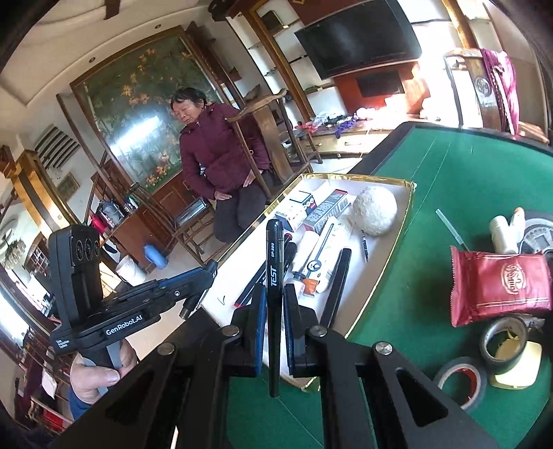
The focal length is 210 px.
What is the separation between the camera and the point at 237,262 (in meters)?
0.35

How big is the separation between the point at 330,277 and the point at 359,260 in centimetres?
4.6

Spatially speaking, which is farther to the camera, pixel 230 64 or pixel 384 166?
pixel 230 64

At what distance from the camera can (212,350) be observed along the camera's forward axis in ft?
0.21

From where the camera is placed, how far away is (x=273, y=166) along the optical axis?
1.18 m

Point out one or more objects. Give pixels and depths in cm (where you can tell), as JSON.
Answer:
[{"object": "thin black pen", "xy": [274, 276], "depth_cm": 12.1}, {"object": "pale yellow block", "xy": [518, 366]}]

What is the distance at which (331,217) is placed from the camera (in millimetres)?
325

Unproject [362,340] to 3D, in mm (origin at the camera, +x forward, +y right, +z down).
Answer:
(195, 96, 114)

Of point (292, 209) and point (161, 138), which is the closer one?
point (292, 209)

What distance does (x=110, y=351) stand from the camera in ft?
0.43

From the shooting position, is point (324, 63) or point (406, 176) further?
point (324, 63)

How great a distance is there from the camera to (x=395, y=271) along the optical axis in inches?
9.26

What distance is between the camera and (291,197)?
388 millimetres

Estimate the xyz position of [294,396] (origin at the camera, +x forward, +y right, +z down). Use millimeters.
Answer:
(179, 23, 172)

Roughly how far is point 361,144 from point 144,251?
2.71 meters

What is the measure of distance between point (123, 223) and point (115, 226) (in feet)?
0.46

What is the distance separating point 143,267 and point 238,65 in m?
3.23

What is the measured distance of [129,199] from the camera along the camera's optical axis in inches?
87.56
